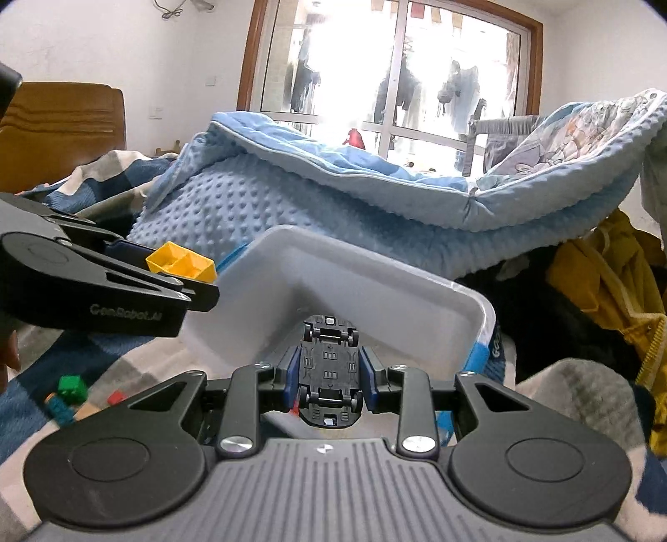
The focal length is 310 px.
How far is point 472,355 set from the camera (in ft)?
0.699

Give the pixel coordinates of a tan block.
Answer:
(85,413)

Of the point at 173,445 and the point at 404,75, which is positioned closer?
the point at 173,445

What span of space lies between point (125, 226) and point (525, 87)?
9.114 ft

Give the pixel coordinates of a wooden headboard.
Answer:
(62, 125)

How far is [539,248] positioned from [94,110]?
1.979 meters

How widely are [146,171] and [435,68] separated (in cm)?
251.9

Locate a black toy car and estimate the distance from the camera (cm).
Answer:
[329, 367], 12.9 cm

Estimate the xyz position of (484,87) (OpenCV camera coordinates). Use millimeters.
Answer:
(1391, -1716, 2146)

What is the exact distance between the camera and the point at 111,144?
1.355 metres

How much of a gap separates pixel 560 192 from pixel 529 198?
0.157 ft

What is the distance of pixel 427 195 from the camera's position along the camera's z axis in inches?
14.92

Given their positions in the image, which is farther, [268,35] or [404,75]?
[404,75]

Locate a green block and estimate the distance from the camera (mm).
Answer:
(71,386), 262 mm

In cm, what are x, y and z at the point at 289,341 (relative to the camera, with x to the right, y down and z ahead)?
(-5.4, 8.6, 42.0)

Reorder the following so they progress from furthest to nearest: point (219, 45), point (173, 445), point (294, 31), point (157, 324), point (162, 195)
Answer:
1. point (294, 31)
2. point (219, 45)
3. point (162, 195)
4. point (157, 324)
5. point (173, 445)

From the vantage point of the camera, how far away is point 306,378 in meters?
0.124

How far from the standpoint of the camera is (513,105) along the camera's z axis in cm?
200.9

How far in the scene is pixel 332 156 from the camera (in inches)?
18.26

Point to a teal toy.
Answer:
[60, 411]

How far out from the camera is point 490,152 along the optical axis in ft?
3.413

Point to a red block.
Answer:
(116, 397)

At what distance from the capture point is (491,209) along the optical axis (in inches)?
13.89
